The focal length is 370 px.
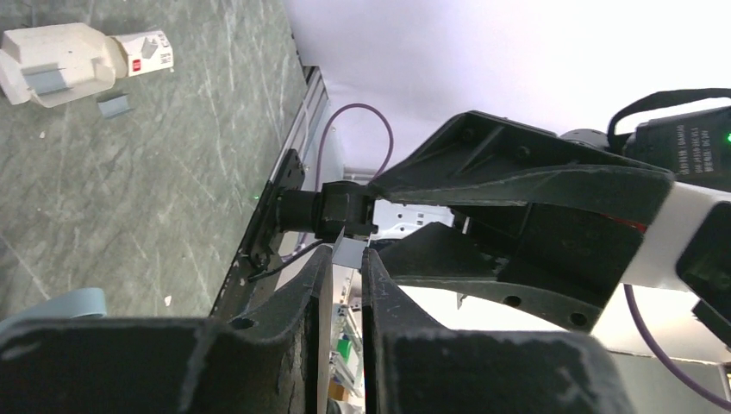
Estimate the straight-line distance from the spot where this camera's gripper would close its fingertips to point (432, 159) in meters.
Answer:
0.065

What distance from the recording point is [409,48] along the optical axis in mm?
625

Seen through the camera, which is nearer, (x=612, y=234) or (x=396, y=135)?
(x=612, y=234)

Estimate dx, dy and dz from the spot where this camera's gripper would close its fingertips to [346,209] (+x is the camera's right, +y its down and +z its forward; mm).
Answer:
(-19, -18, 349)

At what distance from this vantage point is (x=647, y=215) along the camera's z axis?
15.4 centimetres

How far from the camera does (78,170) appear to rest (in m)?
0.262

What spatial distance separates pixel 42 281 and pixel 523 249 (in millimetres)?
303

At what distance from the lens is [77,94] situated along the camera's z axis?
0.245 metres

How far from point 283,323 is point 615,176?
145mm

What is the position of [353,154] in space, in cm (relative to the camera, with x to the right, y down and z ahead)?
(-2.7, -12.7, 86.9)

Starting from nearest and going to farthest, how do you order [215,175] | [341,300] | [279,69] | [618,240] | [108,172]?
[618,240] < [108,172] < [215,175] < [279,69] < [341,300]

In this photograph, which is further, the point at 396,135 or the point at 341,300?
the point at 341,300

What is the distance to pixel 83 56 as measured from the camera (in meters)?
0.246

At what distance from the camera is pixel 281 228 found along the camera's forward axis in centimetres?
55.4

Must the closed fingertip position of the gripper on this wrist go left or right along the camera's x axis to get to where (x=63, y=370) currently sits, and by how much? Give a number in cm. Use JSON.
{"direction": "left", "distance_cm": 2.0}

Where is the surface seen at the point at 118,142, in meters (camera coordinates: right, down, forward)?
(-0.196, -0.053, 0.293)

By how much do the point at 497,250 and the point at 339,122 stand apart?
63.9 cm

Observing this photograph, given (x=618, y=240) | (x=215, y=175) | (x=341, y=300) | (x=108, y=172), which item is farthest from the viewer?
(x=341, y=300)

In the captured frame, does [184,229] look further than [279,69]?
No

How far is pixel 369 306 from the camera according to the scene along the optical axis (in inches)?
3.41

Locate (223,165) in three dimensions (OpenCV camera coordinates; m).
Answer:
(-0.164, -0.051, 0.432)

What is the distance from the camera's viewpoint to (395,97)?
71.4 cm

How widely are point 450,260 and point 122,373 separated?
0.173m

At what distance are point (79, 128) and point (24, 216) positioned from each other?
0.071 metres

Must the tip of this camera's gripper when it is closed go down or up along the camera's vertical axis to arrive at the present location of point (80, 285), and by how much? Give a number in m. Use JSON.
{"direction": "down", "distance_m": 0.038}

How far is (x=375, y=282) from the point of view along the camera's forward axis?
0.102 meters
